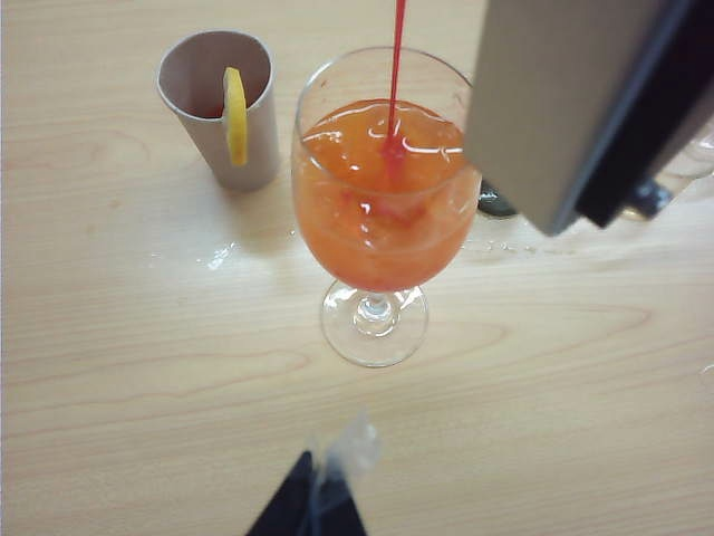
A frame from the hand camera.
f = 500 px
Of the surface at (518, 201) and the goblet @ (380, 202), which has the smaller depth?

surface at (518, 201)

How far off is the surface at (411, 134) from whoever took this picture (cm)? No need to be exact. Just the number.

19

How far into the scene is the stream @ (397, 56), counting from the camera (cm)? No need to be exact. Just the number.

19

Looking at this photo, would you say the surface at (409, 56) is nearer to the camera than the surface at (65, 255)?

Yes

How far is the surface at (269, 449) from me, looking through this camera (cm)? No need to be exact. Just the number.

31

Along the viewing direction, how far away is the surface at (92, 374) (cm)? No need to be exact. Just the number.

33

